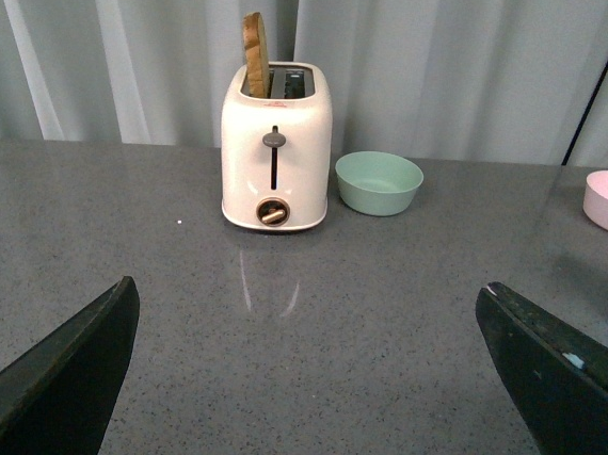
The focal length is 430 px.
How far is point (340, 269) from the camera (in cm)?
48.4
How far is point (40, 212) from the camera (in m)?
0.583
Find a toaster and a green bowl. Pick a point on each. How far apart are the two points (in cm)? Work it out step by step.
Toaster: pixel (274, 135), depth ≈ 44.5 cm
Green bowl: pixel (371, 177), depth ≈ 65.4 cm
Difference in the image plane ≈ 15.6 cm
Depth difference = 65.4 − 44.5 = 20.9 cm
Straight-line distance = √(difference in the image plane² + depth difference²) = √(15.6² + 20.9²) = 26.1 cm
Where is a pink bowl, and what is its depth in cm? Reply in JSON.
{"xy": [597, 180], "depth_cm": 60.3}
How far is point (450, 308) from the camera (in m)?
0.432
